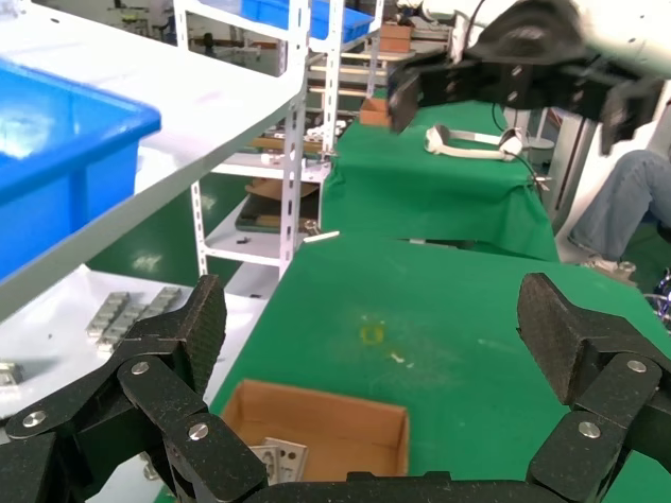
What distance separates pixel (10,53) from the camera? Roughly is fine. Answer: Somewhere near 602 millimeters.
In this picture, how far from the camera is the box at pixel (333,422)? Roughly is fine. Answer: Approximately 485 millimeters.
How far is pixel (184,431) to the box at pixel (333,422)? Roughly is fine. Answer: I get 427 millimeters.
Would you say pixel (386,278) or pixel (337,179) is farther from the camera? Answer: Farther: pixel (337,179)
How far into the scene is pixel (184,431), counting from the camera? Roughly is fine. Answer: About 85 millimeters from the camera.
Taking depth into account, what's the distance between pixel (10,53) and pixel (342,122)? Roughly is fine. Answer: Roughly 1164 millimeters.
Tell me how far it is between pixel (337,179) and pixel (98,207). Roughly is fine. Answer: About 1114 millimeters.
